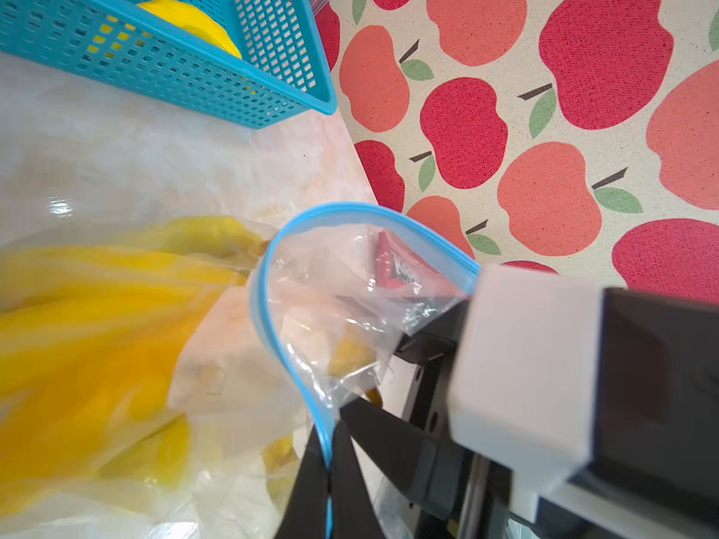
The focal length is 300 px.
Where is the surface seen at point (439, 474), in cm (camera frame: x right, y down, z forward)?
(2.6, 6.4, 10.5)

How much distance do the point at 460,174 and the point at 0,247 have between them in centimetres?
63.4

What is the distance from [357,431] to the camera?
119 millimetres

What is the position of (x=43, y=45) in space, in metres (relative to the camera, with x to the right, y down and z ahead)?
(-0.224, -0.150, 0.189)

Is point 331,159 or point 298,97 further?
point 331,159

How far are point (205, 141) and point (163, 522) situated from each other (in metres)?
0.326

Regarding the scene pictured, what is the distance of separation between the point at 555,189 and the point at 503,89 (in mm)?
184

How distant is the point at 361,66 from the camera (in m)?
0.626

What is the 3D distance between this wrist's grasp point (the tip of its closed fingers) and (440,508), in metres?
0.043

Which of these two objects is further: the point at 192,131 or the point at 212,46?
the point at 192,131

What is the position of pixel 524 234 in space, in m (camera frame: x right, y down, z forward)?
(0.306, -0.062, 0.600)

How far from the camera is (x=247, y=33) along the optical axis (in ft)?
1.289

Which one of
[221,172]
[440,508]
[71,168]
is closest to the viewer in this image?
[440,508]

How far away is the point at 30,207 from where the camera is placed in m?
0.183

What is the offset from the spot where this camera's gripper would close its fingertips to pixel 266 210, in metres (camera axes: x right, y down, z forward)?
(-0.108, -0.118, 0.270)

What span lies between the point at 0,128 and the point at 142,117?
10.3 cm

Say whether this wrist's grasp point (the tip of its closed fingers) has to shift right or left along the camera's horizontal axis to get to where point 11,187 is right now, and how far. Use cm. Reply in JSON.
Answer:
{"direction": "left", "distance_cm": 22.4}

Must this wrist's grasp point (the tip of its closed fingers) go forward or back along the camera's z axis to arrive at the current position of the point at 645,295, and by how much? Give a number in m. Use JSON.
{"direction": "back", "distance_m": 0.040}

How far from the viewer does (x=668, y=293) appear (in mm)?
544

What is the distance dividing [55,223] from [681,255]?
2.572ft

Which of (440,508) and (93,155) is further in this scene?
(93,155)

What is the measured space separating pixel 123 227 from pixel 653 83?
27.22 inches

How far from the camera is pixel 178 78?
0.828 feet

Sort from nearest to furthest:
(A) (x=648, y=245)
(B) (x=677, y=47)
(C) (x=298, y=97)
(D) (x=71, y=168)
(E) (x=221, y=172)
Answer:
1. (D) (x=71, y=168)
2. (C) (x=298, y=97)
3. (E) (x=221, y=172)
4. (B) (x=677, y=47)
5. (A) (x=648, y=245)

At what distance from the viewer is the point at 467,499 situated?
10.2 cm

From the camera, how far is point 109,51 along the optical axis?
8.14 inches

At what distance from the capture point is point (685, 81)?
0.459m
